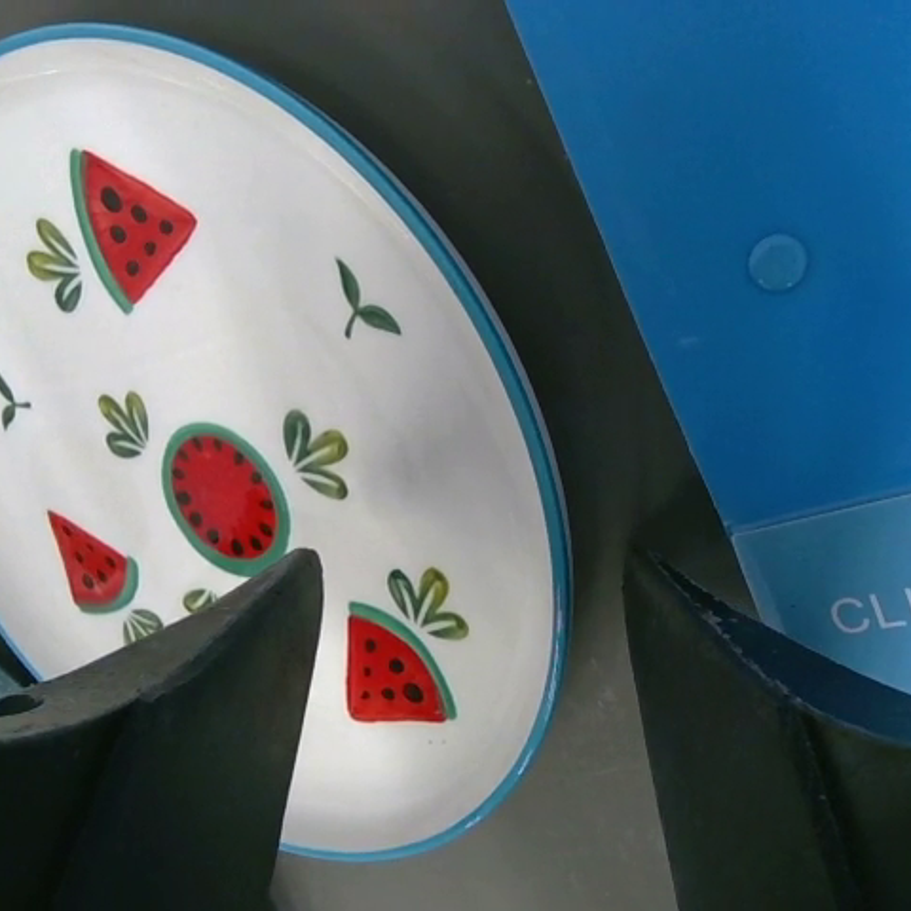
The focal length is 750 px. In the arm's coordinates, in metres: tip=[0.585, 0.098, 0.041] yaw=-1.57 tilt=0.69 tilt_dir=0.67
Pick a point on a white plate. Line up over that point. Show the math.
White plate: at (156, 270)
Going straight down, the gripper lands at: (484, 552)
Error right in the image ≈ -0.083 m
Error up in the image ≈ 0.052 m
Image right, in the arm's axes = (cos(yaw), sin(yaw)) = (cos(-1.57), sin(-1.57)) = (0.001, -1.000)
Image up, in the arm's axes = (-sin(yaw), cos(yaw)) = (1.000, 0.001)
Move = error right * image right + error up * image up = -0.083 * (0.001, -1.000) + 0.052 * (1.000, 0.001) = (0.052, 0.083) m
Goal = tip + move = (0.585, 0.098) + (0.052, 0.083) = (0.637, 0.181) m
Length of the move = sqrt(0.052^2 + 0.083^2) = 0.098 m
Lined up before the move (within 0.02 m)? 0.098 >= 0.02, so no
